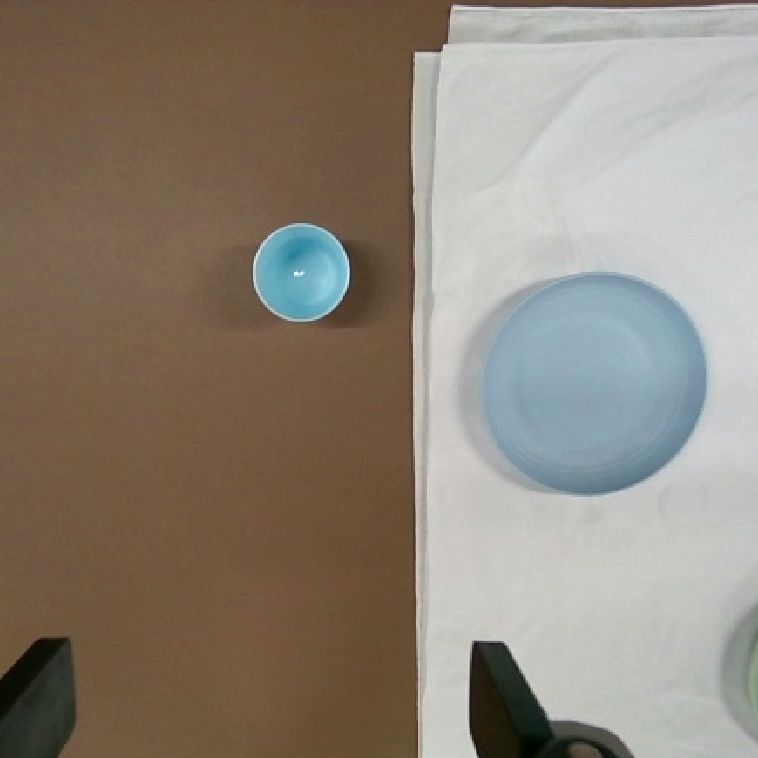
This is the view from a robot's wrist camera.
<question>Planning a pinch grasp on the plate at (596, 366): how wide is it?
A. 47 mm
B. 96 mm
C. 197 mm</question>
<answer>C</answer>
<question>depth from camera for the plate at (596, 366)
A. 1050 mm
B. 1812 mm
C. 609 mm</question>
<answer>C</answer>
